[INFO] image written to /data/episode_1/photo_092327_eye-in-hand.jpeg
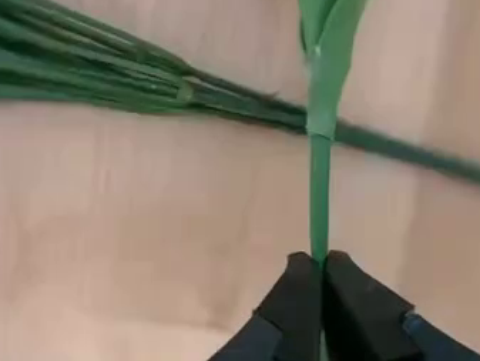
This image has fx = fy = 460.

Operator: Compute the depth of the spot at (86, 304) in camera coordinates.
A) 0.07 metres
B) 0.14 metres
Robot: B
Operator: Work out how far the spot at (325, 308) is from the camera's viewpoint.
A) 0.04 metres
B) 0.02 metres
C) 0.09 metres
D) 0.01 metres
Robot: C
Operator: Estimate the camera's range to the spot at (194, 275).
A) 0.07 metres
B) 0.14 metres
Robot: B
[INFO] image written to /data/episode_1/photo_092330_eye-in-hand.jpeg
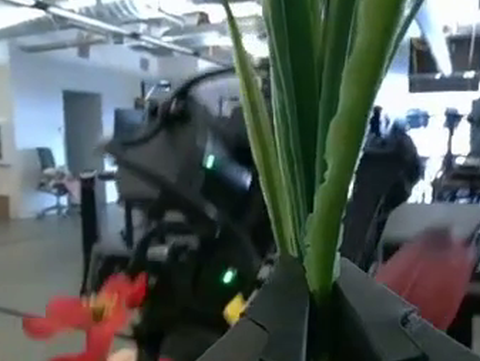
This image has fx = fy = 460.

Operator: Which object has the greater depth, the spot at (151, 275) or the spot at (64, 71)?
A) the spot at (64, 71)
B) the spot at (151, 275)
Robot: A
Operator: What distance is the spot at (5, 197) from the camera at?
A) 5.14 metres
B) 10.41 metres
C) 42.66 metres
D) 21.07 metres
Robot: A
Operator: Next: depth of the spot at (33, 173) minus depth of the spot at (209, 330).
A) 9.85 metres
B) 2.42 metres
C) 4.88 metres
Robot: C
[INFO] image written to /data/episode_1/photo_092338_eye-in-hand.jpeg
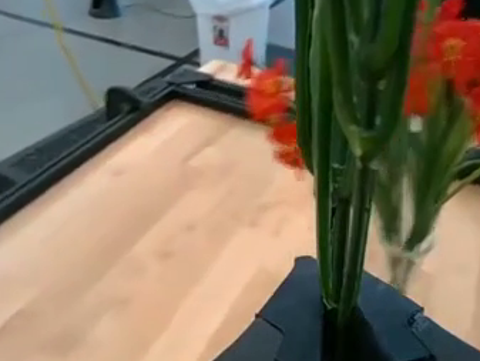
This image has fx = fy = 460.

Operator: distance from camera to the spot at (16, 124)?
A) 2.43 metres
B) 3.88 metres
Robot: A
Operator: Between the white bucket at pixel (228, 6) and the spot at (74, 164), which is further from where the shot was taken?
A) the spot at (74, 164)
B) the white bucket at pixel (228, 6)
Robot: B
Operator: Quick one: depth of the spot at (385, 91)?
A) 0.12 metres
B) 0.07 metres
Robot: B
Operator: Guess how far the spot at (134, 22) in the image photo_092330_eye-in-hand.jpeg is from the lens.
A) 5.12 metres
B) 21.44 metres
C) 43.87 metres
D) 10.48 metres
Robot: A
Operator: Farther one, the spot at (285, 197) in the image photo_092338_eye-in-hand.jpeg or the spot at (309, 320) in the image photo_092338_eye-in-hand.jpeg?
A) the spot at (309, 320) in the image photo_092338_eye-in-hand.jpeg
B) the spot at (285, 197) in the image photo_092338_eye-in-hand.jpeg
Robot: B
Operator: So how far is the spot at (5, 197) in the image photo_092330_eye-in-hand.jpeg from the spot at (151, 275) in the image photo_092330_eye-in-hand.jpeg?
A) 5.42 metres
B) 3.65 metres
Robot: A
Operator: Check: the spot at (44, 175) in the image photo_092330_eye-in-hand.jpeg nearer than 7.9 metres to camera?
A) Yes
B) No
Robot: A
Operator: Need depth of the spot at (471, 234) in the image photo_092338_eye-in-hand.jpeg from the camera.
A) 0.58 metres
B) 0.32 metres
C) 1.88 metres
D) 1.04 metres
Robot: A
